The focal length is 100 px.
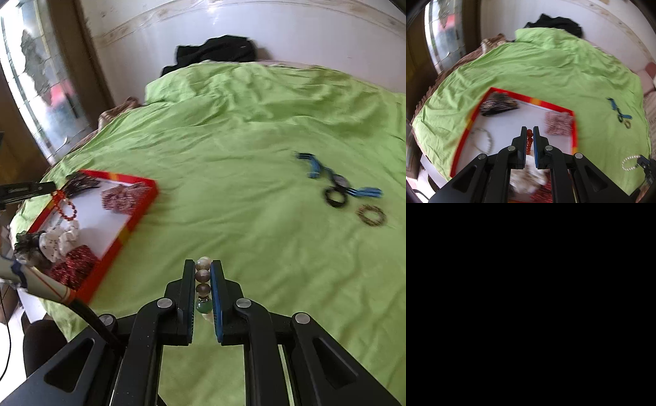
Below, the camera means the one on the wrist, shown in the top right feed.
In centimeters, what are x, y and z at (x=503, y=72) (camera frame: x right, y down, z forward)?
(-10.8, -12.7, 35.7)

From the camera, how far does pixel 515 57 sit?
1.395 ft

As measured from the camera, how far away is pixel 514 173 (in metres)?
0.138

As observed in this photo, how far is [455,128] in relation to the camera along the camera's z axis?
18.8 cm

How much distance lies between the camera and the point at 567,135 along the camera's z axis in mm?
237

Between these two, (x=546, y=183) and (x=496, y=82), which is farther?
(x=496, y=82)

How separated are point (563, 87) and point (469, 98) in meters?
0.351

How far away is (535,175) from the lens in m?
0.143

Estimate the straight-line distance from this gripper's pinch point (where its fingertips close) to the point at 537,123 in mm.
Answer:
127

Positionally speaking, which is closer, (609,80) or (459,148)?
(459,148)

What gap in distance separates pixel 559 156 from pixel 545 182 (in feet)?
0.423

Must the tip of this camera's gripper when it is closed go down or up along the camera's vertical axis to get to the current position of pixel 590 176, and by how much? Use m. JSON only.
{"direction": "down", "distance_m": 0.017}

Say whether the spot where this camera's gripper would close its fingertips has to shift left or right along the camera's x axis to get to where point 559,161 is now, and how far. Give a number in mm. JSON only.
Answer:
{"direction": "right", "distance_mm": 21}

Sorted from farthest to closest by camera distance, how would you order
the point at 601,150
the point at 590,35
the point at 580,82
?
1. the point at 590,35
2. the point at 580,82
3. the point at 601,150

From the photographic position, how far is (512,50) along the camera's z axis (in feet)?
1.473

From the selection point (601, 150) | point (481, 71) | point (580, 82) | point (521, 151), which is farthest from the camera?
point (580, 82)

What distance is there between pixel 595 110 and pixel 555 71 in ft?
0.856

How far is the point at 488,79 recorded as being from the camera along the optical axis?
0.986ft

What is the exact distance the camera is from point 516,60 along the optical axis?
1.386 ft

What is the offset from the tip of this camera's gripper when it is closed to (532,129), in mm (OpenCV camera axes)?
(5, 28, 111)

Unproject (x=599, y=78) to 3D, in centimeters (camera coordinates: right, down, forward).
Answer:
(43.2, -16.5, 46.8)

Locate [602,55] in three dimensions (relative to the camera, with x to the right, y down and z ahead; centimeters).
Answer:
(46.5, -31.7, 42.9)

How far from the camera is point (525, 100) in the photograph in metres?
0.281

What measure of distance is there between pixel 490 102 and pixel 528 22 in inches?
27.73

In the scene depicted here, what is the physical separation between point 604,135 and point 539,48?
533 millimetres

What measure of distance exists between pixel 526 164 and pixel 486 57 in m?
0.477

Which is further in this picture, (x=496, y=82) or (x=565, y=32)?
(x=565, y=32)
